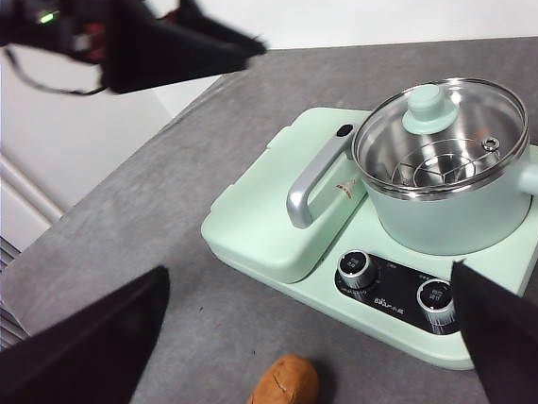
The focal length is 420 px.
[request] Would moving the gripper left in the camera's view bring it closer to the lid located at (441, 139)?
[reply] No.
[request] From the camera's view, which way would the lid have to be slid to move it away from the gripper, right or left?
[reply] Right.
